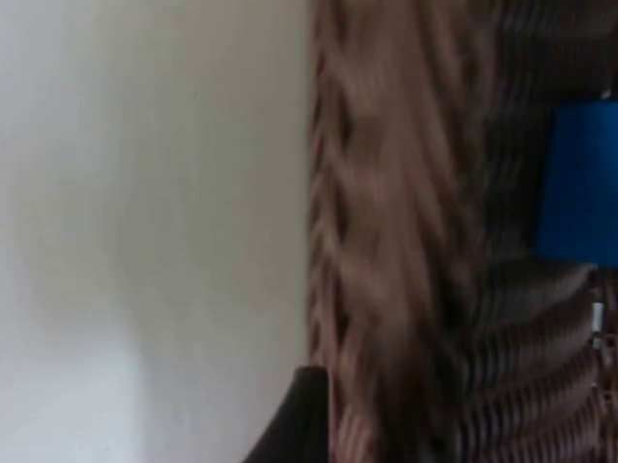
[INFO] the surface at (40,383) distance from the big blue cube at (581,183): 0.160 m
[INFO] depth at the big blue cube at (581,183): 0.187 m
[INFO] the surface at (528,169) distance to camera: 0.189 m
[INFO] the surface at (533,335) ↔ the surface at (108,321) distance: 0.133 m
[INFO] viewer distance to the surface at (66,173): 0.129 m
